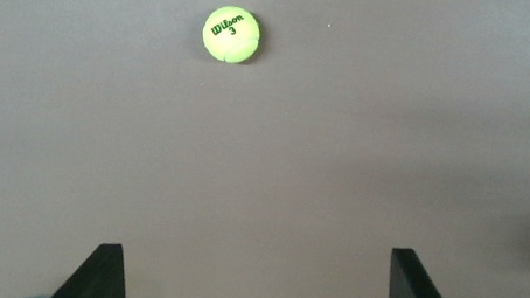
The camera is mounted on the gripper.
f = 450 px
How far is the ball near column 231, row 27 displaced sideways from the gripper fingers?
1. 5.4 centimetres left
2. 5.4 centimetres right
1.
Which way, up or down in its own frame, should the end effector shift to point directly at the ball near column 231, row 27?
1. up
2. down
1.
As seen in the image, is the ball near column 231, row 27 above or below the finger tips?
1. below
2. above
2.
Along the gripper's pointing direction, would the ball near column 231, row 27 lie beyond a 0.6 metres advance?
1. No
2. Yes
1.
